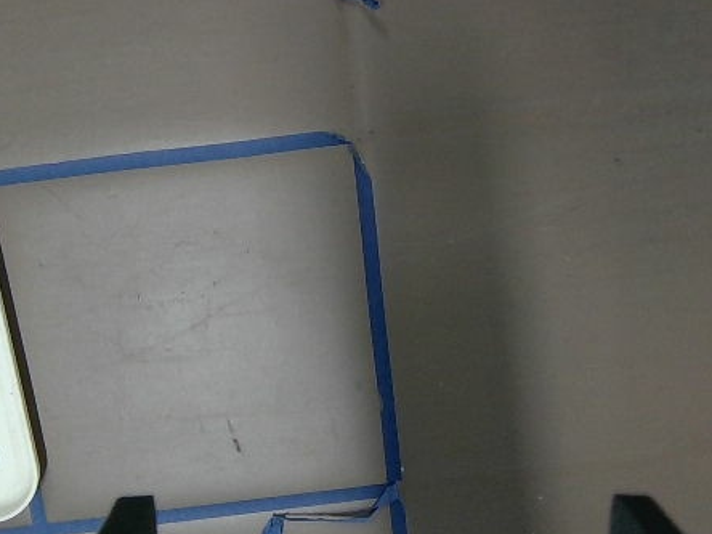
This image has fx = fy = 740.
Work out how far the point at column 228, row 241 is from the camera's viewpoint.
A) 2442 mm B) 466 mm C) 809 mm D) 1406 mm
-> B) 466 mm
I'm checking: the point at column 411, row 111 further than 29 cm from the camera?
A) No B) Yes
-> B) Yes
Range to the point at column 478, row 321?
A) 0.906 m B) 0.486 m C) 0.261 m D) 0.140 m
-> B) 0.486 m
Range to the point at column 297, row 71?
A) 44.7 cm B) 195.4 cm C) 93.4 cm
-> A) 44.7 cm
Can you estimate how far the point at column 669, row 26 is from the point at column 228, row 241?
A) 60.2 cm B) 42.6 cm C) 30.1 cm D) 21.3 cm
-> C) 30.1 cm
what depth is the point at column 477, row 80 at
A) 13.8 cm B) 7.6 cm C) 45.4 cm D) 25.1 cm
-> C) 45.4 cm
